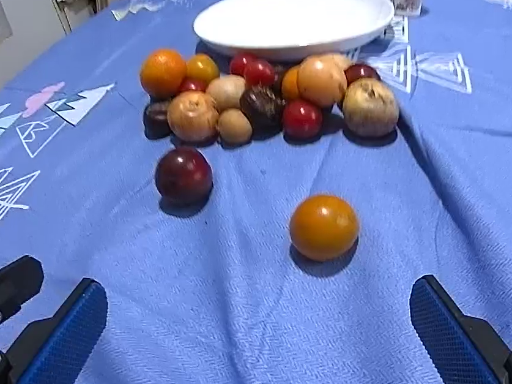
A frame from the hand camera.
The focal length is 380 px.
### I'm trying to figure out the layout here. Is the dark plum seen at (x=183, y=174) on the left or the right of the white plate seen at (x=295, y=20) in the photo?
left

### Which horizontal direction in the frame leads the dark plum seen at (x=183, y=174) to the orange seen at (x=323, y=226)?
right

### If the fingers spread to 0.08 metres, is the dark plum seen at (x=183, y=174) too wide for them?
No

